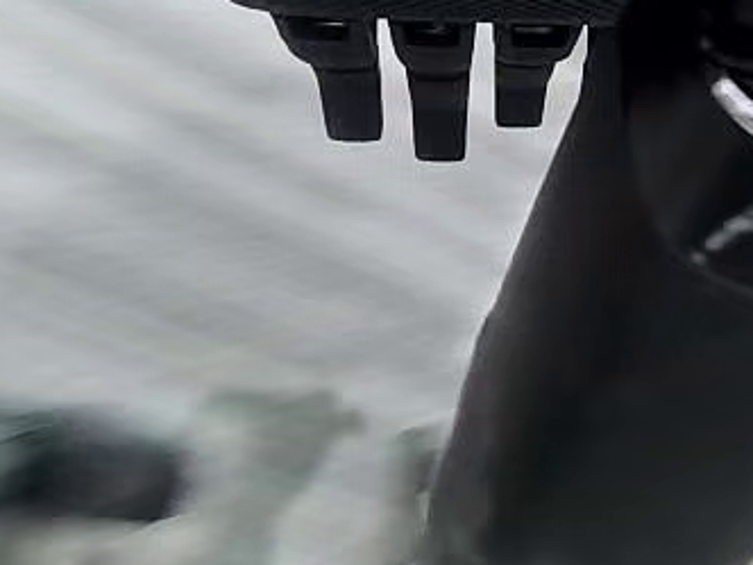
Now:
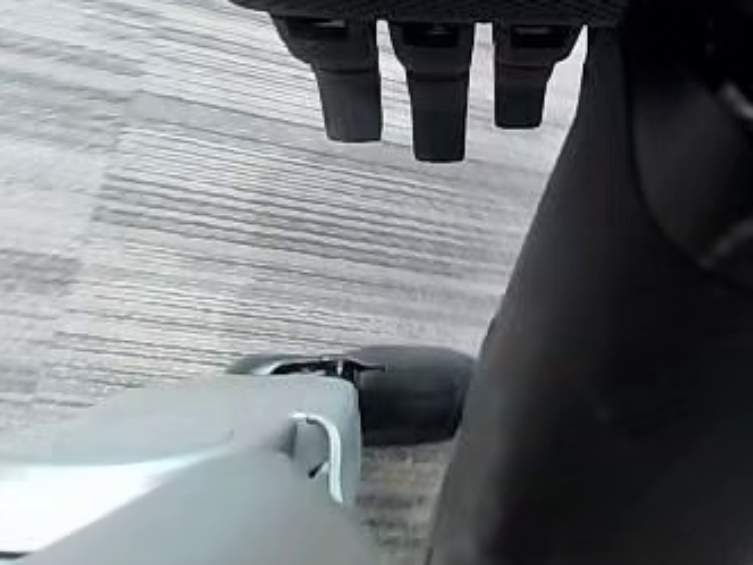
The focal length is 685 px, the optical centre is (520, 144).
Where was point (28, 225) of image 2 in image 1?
out of view
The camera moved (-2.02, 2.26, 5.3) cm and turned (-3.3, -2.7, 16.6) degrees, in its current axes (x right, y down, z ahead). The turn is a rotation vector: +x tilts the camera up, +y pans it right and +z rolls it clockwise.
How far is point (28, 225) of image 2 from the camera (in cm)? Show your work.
In image 1: out of view, so can't triangulate
Depth by eye ≈ 48.6 cm
